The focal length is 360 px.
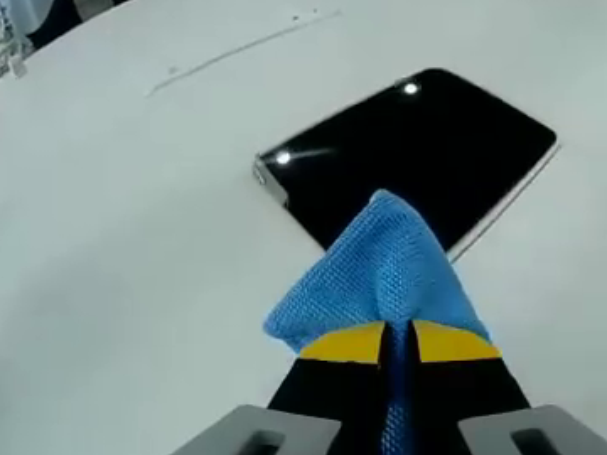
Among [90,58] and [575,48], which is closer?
[575,48]

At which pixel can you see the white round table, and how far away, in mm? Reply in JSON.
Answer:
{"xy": [132, 209], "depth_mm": 290}

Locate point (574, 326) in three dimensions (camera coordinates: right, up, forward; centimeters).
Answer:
(16.1, -7.1, 17.1)

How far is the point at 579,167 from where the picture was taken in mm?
237

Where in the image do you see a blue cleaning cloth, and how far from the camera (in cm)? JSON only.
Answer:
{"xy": [368, 277], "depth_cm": 13.5}

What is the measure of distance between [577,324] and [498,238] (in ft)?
0.272

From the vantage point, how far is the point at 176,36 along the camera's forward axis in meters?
0.505

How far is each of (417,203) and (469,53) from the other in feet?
0.832

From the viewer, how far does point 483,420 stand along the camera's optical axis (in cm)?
6.0

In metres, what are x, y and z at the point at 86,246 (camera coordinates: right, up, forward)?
(-0.193, -0.025, 0.274)

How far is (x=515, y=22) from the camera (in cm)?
40.7

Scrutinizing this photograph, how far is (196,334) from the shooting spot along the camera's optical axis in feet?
0.717

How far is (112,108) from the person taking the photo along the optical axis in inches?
15.72

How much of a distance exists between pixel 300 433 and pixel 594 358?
20.0cm

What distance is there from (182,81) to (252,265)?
0.930ft

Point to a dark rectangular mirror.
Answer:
(410, 159)

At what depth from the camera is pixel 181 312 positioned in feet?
0.751

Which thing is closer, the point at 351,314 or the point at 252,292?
the point at 351,314

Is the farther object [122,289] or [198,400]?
[122,289]

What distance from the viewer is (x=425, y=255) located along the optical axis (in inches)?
5.33
